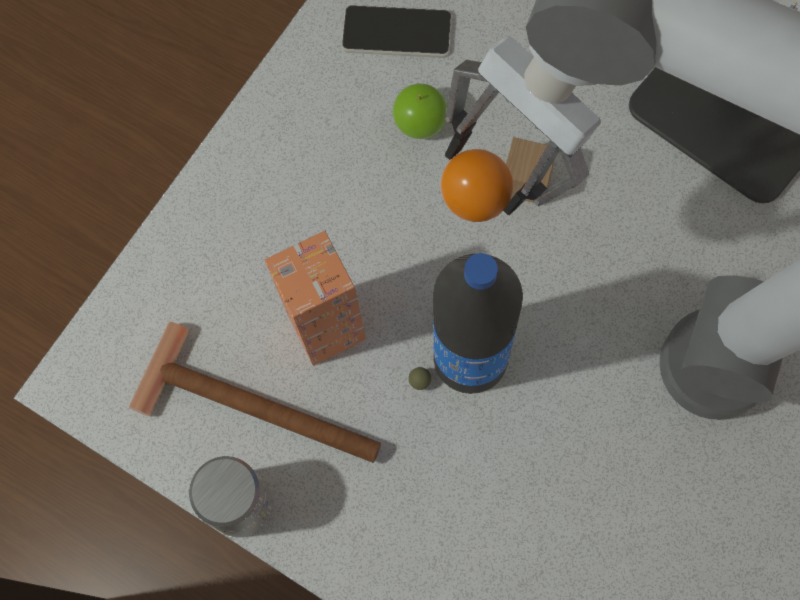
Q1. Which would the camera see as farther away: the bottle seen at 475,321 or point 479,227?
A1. point 479,227

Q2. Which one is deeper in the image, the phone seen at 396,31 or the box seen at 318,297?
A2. the phone

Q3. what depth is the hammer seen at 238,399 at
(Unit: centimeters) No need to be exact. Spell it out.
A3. one hundred twenty-eight centimetres

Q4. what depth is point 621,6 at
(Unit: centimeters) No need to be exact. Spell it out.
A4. seventy-seven centimetres

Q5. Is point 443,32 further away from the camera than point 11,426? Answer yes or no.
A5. no

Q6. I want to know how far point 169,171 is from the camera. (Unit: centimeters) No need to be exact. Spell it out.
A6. two hundred thirty-eight centimetres

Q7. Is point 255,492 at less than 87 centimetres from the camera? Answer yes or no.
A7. no

